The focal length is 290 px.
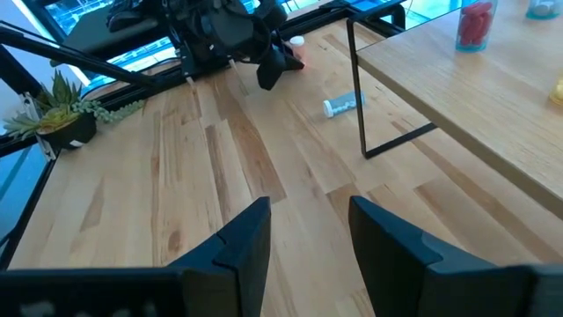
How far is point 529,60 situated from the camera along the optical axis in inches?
8.20

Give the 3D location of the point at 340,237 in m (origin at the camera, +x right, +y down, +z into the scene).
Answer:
(0.058, 0.085, 0.309)

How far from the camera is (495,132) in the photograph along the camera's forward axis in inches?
6.71

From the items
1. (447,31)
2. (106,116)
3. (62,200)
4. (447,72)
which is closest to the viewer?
(447,72)

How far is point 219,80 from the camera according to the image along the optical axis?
647mm

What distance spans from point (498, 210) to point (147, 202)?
44.5cm

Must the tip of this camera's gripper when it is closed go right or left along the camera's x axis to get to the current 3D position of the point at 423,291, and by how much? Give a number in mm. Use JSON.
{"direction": "right", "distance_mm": 18}

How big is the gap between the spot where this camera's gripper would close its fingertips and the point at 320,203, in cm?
24.1

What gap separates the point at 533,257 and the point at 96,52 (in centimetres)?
113.5

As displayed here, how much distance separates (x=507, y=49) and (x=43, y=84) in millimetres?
786

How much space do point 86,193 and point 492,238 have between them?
57.2 centimetres

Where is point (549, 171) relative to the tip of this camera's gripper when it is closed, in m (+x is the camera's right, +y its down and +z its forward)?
(0.123, -0.012, 0.036)

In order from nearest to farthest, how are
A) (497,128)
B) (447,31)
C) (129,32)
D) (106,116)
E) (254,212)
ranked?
(254,212) → (497,128) → (447,31) → (106,116) → (129,32)

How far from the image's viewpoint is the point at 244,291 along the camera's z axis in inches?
2.62

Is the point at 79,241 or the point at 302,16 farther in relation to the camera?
the point at 302,16

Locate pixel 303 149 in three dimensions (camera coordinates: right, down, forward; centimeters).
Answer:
(2.4, -1.4, 42.0)

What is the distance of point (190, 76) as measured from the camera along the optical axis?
0.667 meters

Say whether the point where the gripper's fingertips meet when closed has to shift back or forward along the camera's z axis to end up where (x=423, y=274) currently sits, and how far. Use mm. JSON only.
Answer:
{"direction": "back", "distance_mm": 51}

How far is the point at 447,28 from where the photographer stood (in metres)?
0.267

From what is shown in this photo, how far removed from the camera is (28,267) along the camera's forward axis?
390 millimetres

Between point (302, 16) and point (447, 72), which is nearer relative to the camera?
point (447, 72)

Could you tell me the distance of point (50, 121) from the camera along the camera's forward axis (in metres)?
0.540

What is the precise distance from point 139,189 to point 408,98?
0.410m

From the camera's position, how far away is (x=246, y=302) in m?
0.069

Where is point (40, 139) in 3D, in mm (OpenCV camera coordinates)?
(-503, -40, 575)

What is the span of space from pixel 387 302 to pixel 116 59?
3.670 feet

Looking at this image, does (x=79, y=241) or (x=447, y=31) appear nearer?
(x=447, y=31)
